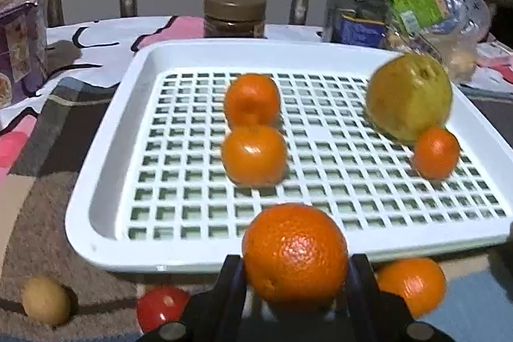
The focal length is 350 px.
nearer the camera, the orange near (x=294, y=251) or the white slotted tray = the orange
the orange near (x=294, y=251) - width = 1.4 inches
